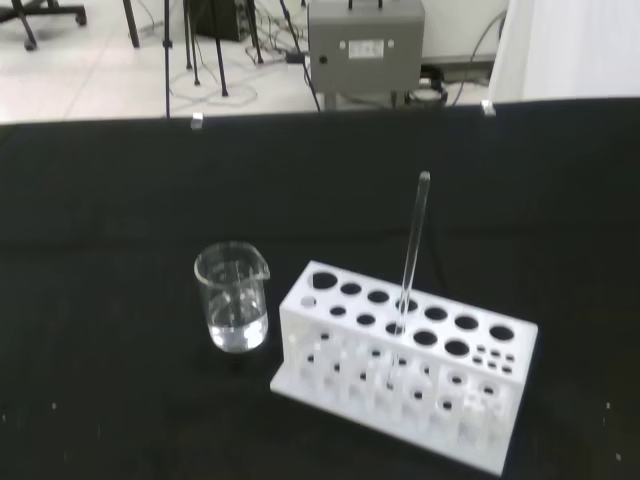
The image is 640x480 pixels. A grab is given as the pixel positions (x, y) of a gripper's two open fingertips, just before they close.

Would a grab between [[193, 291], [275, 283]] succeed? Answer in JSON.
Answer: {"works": true}

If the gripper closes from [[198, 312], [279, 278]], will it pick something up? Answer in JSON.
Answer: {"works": true}

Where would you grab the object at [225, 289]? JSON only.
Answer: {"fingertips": [[189, 291], [276, 276]]}

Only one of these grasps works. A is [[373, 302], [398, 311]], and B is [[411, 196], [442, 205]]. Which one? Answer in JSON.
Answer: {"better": "B", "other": "too_narrow"}

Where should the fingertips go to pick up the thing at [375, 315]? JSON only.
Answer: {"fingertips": [[405, 198], [437, 221]]}

